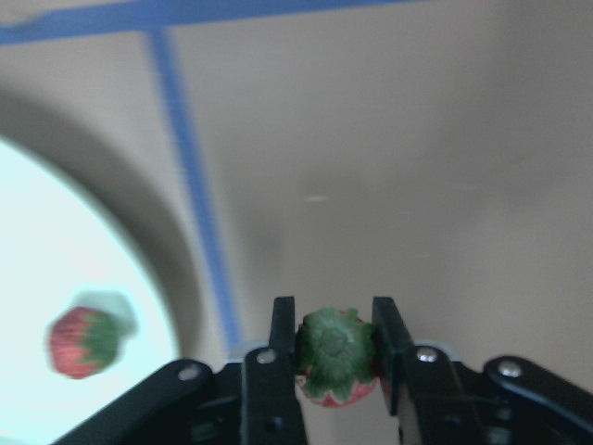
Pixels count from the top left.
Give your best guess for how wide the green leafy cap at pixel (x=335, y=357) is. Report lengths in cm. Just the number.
2.3
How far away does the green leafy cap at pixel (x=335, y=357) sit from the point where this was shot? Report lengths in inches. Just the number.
5.1
